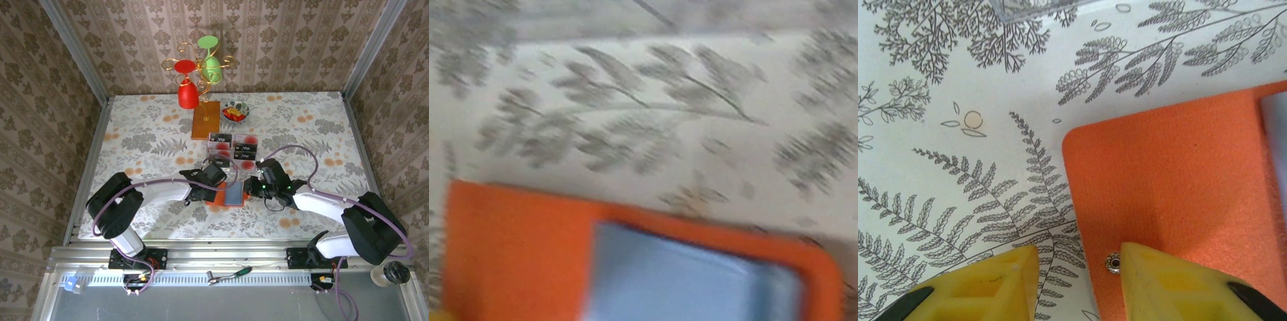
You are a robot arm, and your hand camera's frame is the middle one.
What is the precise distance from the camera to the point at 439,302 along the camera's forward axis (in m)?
0.228

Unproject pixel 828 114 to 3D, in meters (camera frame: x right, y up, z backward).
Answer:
(0.040, 0.010, -0.134)

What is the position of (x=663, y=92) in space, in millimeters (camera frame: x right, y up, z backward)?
(6, 17, -166)

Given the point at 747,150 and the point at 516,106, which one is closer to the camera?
the point at 747,150

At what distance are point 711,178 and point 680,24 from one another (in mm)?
41

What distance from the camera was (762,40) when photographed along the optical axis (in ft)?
0.483

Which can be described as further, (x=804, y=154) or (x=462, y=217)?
(x=462, y=217)

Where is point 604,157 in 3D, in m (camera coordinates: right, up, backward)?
(-0.011, 0.001, -0.178)

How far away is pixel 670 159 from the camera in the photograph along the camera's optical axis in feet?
0.532

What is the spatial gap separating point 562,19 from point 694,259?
0.302 feet

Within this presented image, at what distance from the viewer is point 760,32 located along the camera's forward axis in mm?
148

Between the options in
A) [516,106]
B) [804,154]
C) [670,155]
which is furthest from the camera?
[516,106]

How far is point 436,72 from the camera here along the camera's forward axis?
0.239m

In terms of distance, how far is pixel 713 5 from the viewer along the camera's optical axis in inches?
6.19

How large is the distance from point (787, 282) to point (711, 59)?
60 millimetres

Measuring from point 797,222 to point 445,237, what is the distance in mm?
129

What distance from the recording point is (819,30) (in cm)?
13.8

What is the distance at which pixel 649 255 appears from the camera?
14.9 cm

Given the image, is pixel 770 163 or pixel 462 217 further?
pixel 462 217

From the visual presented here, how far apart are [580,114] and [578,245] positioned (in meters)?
0.039

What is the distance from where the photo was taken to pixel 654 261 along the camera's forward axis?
14.7cm

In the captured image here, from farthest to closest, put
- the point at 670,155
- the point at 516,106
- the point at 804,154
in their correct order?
the point at 516,106 → the point at 670,155 → the point at 804,154

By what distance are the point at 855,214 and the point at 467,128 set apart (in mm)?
145
